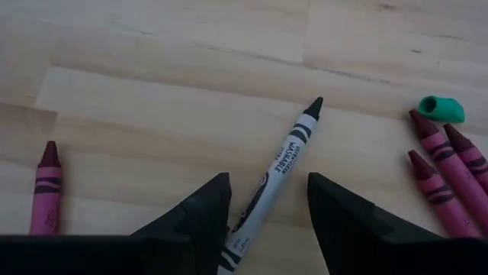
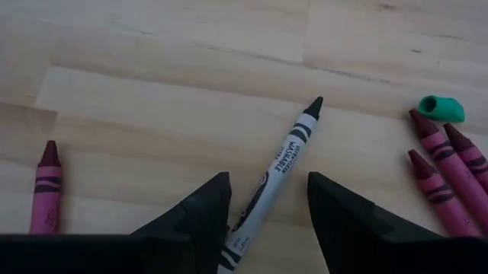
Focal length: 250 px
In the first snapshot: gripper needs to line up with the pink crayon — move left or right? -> left
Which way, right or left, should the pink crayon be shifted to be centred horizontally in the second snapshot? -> right
